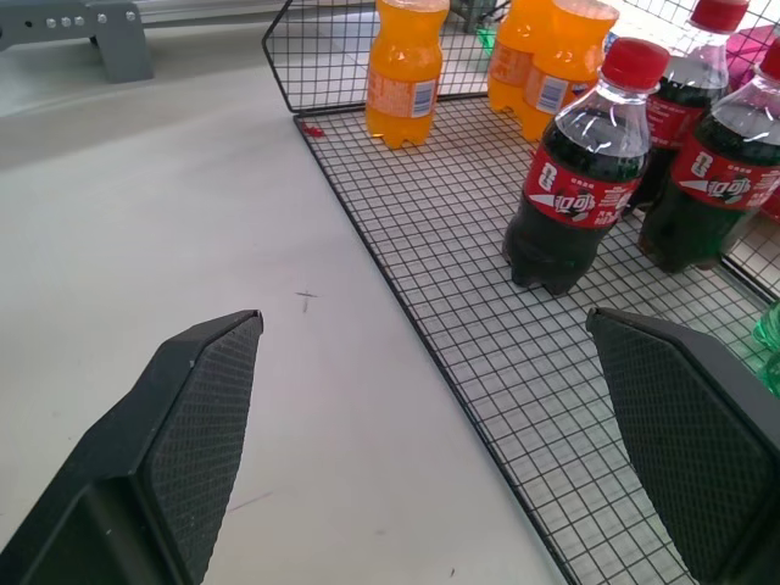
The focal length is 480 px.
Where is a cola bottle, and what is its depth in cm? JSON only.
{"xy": [578, 183], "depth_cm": 27.6}
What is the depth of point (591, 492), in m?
0.24
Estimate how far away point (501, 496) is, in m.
0.24
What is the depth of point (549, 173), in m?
0.28
